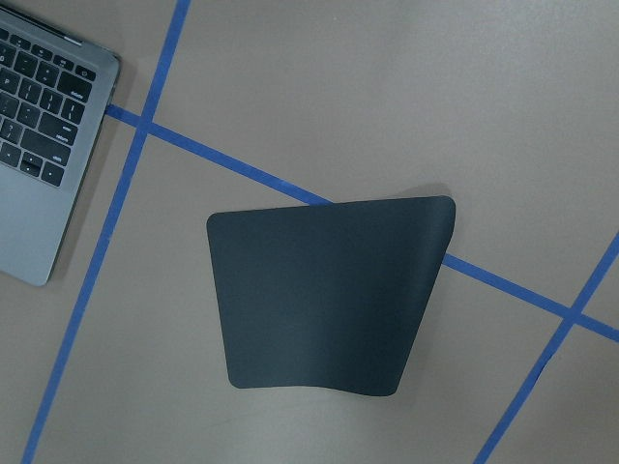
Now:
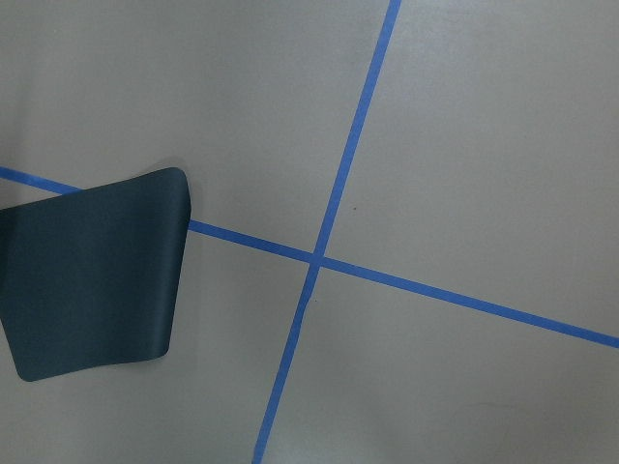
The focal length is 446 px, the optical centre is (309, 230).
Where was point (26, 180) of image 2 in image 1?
[273, 184]
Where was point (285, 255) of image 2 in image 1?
[539, 306]
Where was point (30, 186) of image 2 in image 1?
[276, 190]
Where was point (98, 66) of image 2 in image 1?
[377, 68]
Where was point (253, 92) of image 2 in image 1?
[548, 121]
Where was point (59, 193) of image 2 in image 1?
[306, 203]
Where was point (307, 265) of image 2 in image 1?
[559, 319]
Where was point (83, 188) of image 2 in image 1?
[333, 202]
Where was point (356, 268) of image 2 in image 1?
[614, 331]
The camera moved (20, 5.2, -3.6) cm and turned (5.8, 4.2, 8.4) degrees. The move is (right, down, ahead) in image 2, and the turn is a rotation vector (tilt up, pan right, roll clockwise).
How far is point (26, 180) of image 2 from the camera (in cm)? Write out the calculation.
Match in image 1: (273, 184)
Lens distortion: small
With the camera's turn undone = (273, 184) rotated by (-5.8, -4.2, -8.4) degrees = (237, 237)
Shift in x = 237 - 26 = 211 px
Pixels from centre = 237 - 309 = -72 px
Depth = (focal length · move right - pixels from centre · move ahead) / shift = (446 · 20 - (-72) · (-3.6)) / 211 = (8920 - 259.2) / 211 = 8660.8 / 211 = 41.0 cm
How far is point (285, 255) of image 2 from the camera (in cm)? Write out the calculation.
Match in image 1: (539, 306)
Lens distortion: small
With the camera's turn undone = (539, 306) rotated by (-5.8, -4.2, -8.4) degrees = (515, 318)
Shift in x = 515 - 285 = 230 px
Pixels from centre = 515 - 309 = 206 px
Depth = (focal length · move right - pixels from centre · move ahead) / shift = (446 · 20 - 206 · (-3.6)) / 230 = (8920 - (-741.6)) / 230 = 9661.6 / 230 = 42.0 cm
